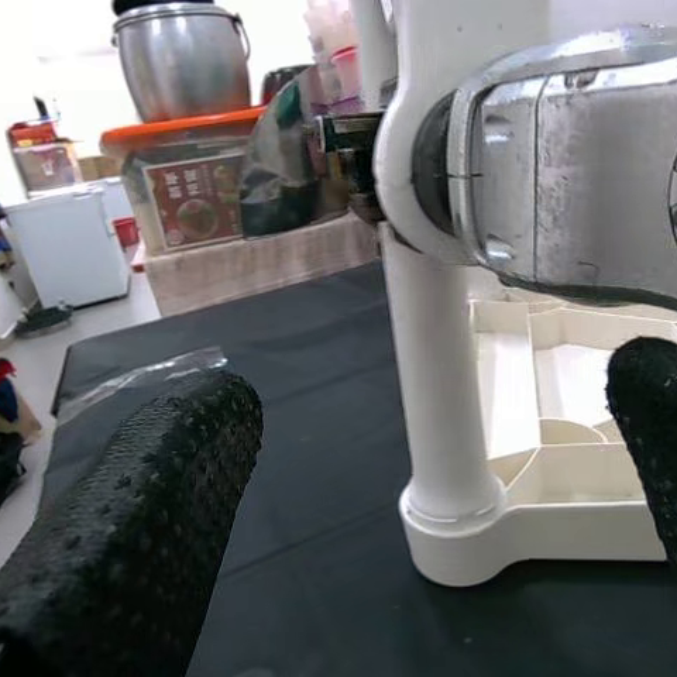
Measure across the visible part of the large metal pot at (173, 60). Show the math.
Physical size: about 26.7 cm
Endpoints: (123, 67), (249, 51)
Size in the image = sqrt((249 - 123)^2 + (67 - 51)^2) = 127 px
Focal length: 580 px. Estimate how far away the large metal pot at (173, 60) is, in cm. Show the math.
Distance from the camera = focal length * physical size / size in the image = 580 * 26.7 / 127 = 121.9 cm
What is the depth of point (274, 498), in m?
0.359
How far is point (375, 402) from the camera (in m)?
0.456
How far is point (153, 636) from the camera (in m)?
0.064
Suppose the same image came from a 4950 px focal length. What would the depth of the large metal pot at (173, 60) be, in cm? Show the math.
Distance from the camera = focal length * physical size / size in the image = 4950 * 26.7 / 127 = 1040.7 cm
